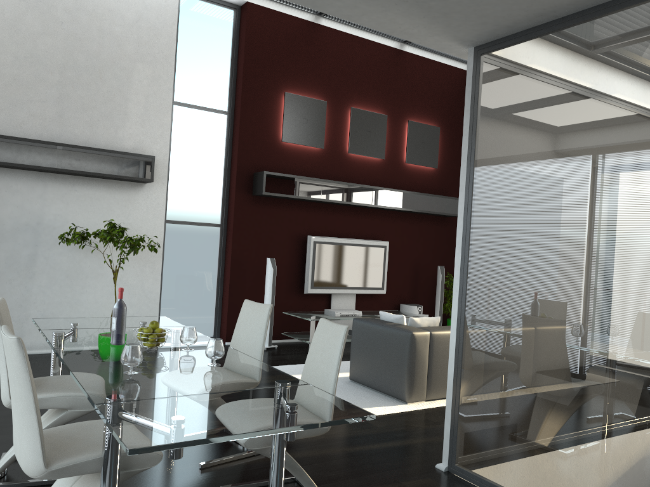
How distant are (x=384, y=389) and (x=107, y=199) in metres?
3.80

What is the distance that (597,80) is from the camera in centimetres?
287

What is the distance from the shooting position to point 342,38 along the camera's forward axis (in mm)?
8183

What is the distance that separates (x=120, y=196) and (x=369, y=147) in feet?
12.1

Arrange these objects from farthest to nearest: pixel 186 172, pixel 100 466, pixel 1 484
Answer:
pixel 186 172
pixel 1 484
pixel 100 466

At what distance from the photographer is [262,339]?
12.2 ft

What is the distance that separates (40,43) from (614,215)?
5935 mm

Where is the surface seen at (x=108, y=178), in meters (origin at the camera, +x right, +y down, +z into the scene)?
(-2.45, -0.74, 6.38)

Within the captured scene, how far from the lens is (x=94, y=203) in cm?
642

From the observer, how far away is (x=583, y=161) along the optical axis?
9.55 feet

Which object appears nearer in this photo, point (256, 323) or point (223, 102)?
point (256, 323)

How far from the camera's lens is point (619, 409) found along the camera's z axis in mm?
2679

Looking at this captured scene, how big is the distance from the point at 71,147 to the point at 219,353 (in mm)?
4141

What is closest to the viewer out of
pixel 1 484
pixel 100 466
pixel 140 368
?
pixel 100 466

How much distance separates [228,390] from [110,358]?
2.73 ft

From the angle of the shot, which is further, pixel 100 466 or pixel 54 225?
pixel 54 225

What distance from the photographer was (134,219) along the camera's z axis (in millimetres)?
6671

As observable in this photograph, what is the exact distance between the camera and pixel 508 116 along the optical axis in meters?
3.33

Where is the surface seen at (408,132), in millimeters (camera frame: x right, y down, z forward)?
(1312, -1751, 8850)

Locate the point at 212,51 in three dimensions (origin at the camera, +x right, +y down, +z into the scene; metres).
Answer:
(-1.47, -2.51, 7.35)

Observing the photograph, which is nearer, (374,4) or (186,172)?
(374,4)

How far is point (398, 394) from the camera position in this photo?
5093 mm

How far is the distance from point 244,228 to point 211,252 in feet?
1.73
